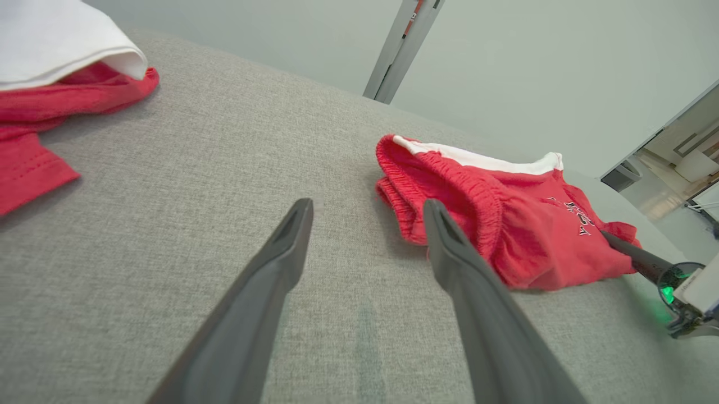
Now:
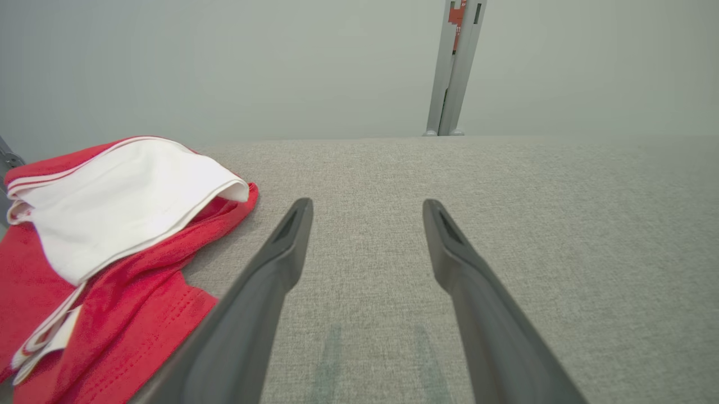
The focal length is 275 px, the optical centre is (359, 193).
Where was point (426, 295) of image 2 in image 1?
[317, 221]
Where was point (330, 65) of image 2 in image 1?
out of view
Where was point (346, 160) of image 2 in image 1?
[272, 85]
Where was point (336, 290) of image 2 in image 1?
[226, 197]
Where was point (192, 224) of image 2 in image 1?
[62, 84]
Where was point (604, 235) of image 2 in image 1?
hidden
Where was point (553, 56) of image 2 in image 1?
[485, 67]
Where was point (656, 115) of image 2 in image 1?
[542, 147]
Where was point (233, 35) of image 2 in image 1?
out of view
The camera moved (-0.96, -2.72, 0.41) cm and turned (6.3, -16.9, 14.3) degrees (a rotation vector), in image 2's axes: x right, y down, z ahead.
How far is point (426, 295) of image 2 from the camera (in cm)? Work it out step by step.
Same point in image 1: (317, 221)
Lens distortion: small
With the camera's turn undone = (317, 221) rotated by (-6.3, 16.9, -14.3) degrees = (410, 252)
Disparity in y = 252 - 295 = -43 px
Pixels from centre = 252 - 193 = 59 px
Depth = (focal length · move down - pixels from centre · move ahead) / disparity = (275 · (-2.72) - 59 · 0.41) / (-43) = (-748 - 24.19) / (-43) = -772.19 / (-43) = 18.0 cm
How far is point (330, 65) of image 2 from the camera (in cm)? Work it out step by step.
Same point in image 1: out of view, so can't triangulate
Depth ≈ 54.9 cm
